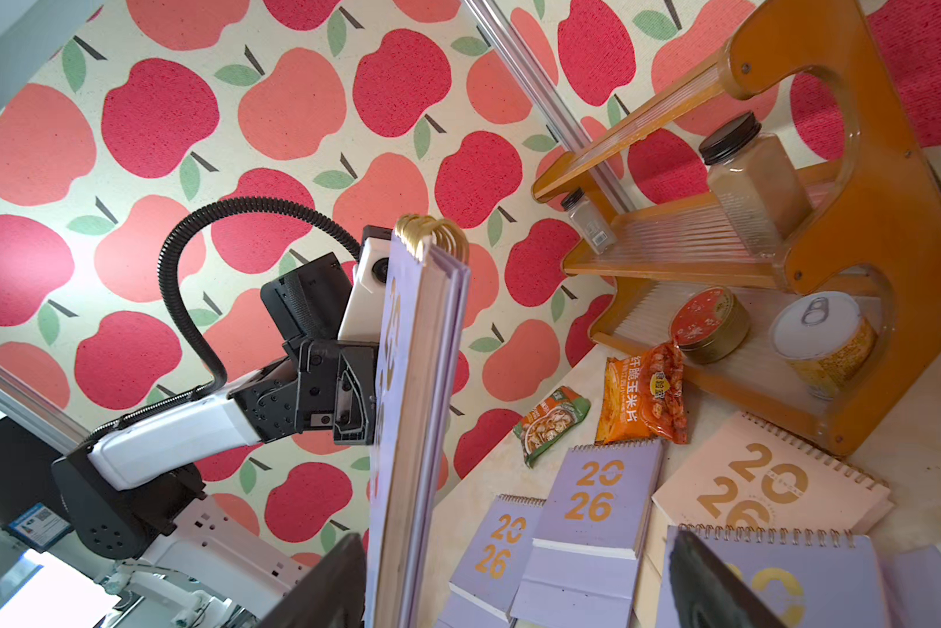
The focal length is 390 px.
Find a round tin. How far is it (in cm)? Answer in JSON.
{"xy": [709, 327], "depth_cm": 51.3}
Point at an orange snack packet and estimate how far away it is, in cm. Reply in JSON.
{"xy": [621, 422], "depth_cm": 51.9}
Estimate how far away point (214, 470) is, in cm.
77.4
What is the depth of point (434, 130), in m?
0.733
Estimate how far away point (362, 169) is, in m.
0.720
